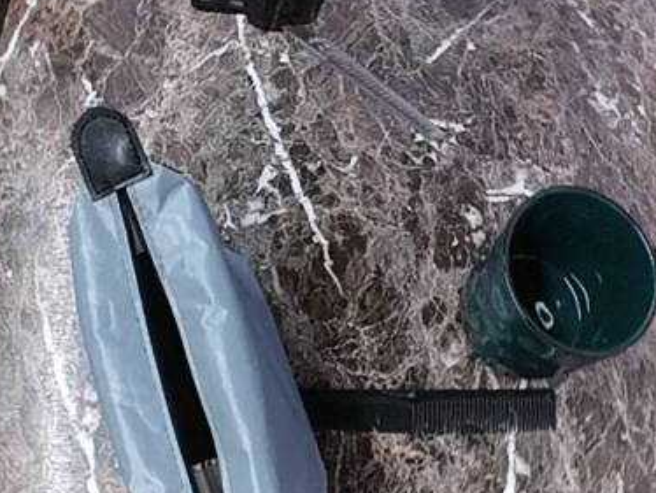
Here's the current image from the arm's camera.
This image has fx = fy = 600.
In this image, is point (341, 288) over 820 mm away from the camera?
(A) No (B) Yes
A
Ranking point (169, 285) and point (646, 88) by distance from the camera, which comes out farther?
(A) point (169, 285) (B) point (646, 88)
B
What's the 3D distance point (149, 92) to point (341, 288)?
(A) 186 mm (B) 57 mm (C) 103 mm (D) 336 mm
A
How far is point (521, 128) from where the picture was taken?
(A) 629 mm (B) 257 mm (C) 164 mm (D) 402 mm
D
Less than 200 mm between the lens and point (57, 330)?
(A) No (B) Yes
A
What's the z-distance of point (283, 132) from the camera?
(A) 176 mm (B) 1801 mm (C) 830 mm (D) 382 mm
D
